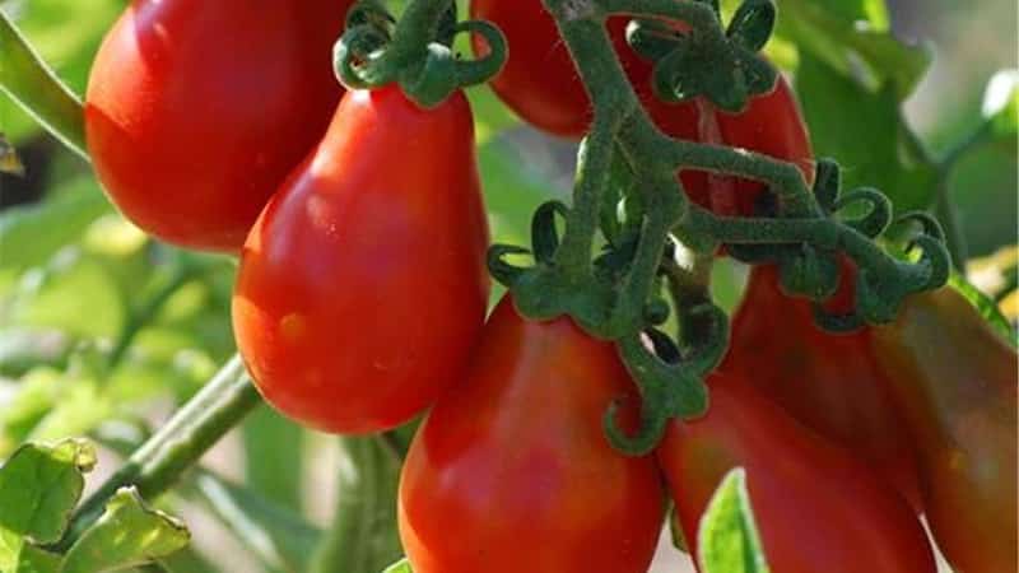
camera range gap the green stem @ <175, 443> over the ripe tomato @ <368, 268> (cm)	9.3
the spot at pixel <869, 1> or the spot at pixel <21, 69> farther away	spot at pixel <869, 1>
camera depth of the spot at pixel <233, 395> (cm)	62.5
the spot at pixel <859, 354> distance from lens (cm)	56.4
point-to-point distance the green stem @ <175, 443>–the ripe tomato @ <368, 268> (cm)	10.3
